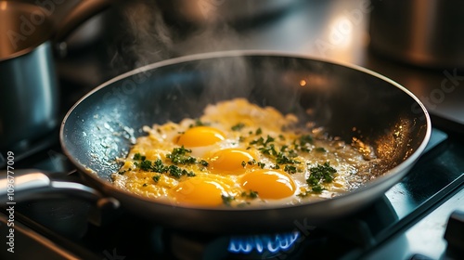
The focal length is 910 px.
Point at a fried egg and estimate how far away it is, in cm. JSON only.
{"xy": [238, 160], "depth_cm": 71.5}
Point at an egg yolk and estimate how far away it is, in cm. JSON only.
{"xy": [269, 184], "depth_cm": 67.1}
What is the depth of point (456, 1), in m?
0.825
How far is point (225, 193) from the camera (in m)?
0.665
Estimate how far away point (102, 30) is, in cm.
90.7
